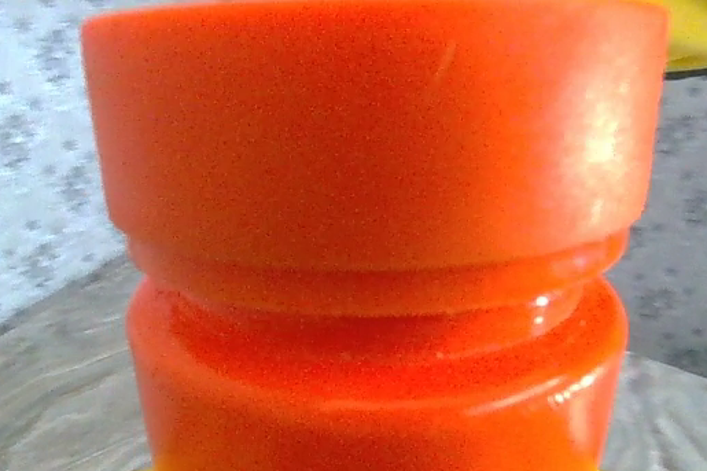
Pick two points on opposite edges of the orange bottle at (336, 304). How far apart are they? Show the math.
Physical span ~ 5.4 cm
Opposite edges: (132, 304), (621, 304)
Span in the image = 621 - 132 = 489 px
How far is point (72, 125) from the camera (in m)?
0.53
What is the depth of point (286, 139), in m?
0.04
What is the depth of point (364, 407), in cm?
4.5
